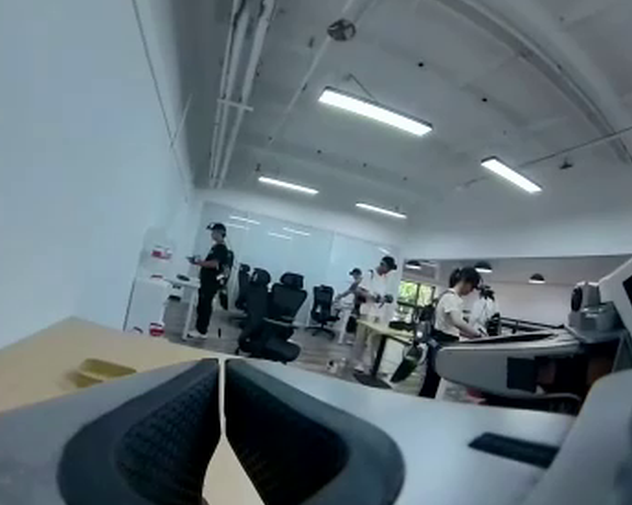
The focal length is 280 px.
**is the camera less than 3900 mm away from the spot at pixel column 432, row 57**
yes

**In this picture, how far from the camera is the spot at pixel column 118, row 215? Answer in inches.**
47.9 in

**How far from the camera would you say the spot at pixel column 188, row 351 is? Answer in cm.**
103.9 cm

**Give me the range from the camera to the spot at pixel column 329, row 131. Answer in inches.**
173.2 in

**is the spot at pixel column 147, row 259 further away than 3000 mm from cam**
no

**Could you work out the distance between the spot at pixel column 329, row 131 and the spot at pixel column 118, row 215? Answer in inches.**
152.5 in

